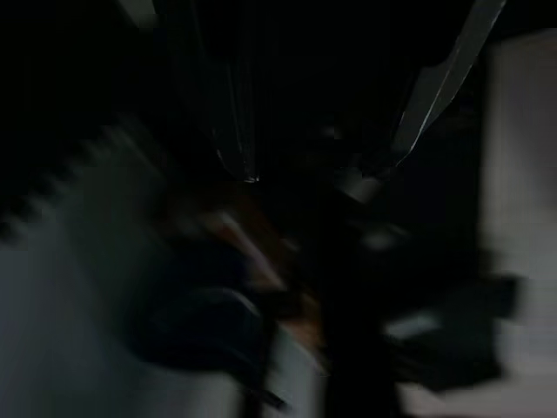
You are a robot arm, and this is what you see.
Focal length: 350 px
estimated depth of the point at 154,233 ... 0.926 m
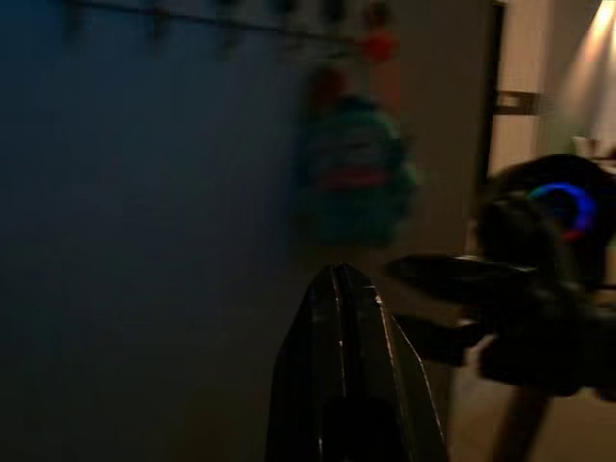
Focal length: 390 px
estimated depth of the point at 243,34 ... 0.257 m
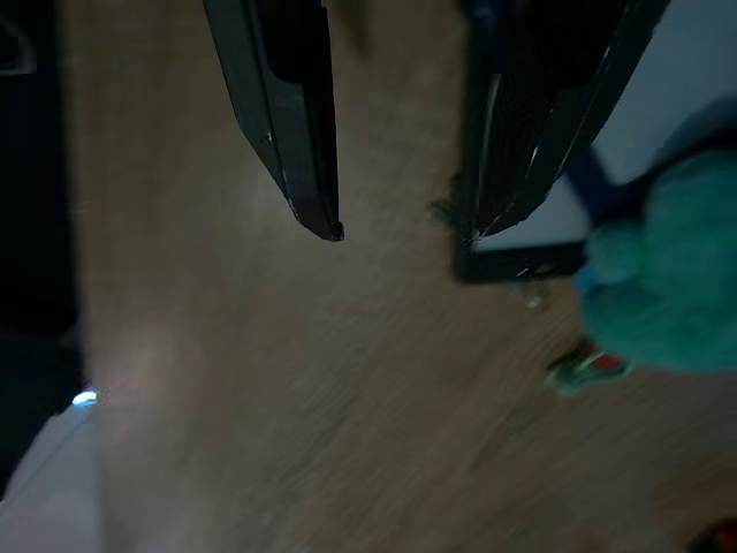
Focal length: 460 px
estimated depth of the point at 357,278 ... 0.187 m
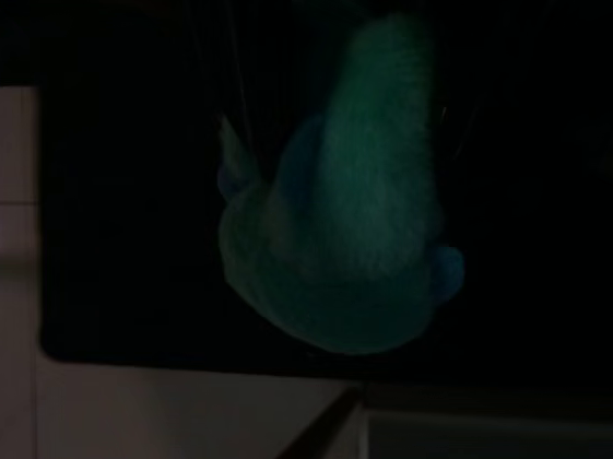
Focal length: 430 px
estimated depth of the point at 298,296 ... 0.090 m
